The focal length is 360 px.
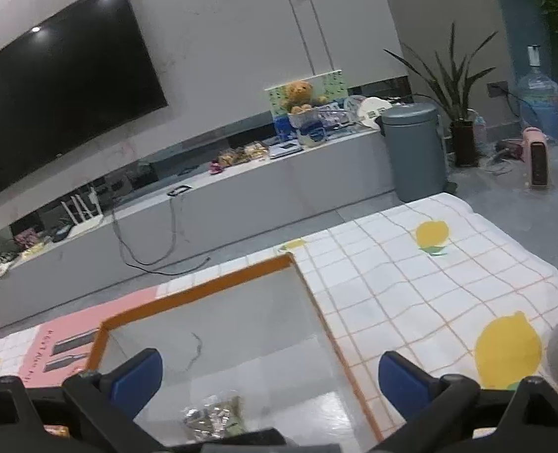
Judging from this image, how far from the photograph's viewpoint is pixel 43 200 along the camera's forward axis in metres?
1.708

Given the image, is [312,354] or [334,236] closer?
[312,354]

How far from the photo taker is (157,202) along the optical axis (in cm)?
156.6

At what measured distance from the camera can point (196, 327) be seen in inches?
14.15

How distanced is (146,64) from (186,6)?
1.113ft

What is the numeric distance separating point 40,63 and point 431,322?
185.0cm

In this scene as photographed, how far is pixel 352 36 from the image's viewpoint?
1619 mm

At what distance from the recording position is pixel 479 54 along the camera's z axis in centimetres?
166.4

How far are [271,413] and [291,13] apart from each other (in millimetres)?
1709

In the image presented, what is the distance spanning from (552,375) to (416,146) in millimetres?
1262

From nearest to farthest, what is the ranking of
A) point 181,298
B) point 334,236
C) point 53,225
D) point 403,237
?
point 181,298
point 403,237
point 334,236
point 53,225

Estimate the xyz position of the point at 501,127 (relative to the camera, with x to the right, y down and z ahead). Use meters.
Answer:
(1.281, -0.607, 1.827)

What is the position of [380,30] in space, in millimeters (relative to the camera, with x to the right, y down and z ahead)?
(498, -983, 1616)

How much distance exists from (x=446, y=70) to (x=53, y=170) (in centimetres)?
206.5

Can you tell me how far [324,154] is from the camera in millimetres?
1553

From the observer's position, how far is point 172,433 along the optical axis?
0.321 m

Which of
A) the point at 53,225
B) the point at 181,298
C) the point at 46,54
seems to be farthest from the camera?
the point at 53,225

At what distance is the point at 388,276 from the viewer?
0.452 m

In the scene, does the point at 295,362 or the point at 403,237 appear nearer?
the point at 295,362

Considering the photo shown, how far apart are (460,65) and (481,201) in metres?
0.707

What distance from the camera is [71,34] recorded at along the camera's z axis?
134.6 centimetres

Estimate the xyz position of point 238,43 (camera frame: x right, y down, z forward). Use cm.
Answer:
(-18.1, -85.3, 157.1)

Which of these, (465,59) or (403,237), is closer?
(403,237)
